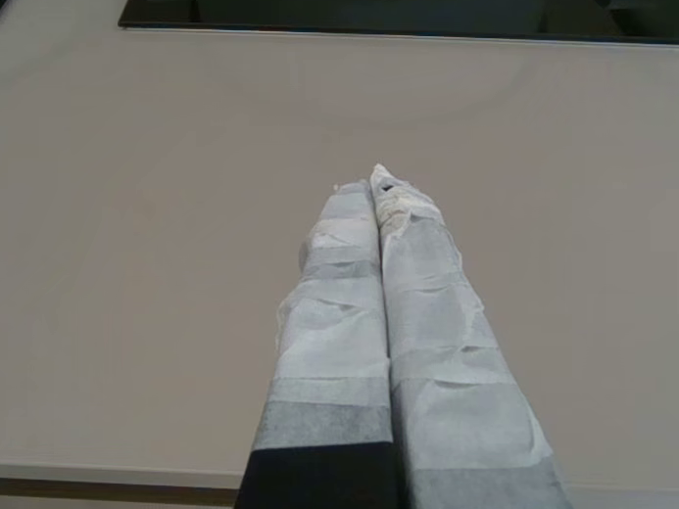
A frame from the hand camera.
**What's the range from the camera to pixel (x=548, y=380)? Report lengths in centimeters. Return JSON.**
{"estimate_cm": 24.4}

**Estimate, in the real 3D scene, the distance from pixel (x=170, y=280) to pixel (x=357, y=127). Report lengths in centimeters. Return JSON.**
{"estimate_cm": 12.4}

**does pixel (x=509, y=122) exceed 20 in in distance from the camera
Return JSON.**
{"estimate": false}

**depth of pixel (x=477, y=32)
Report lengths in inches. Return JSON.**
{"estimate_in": 14.5}

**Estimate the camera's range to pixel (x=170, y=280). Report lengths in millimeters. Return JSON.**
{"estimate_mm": 269}

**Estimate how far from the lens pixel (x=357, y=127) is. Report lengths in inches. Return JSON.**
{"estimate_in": 12.7}

